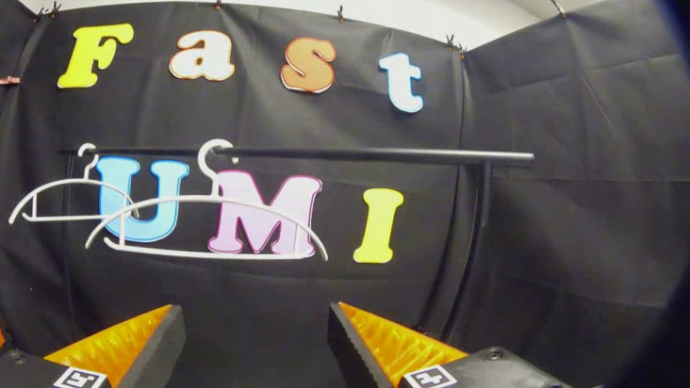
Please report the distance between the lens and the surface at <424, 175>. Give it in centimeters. around 118.4 cm
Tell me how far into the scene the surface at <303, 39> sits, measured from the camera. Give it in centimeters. around 99.7 cm
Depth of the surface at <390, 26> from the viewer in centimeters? around 117.8 cm
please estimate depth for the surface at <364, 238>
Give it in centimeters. around 110.1 cm
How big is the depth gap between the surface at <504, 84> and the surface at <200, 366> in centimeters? around 18.6 cm
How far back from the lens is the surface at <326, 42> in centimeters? around 102.8 cm
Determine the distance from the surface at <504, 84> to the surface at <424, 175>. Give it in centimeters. around 57.6 cm
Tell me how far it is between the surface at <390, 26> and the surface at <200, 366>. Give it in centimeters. around 180.8 cm
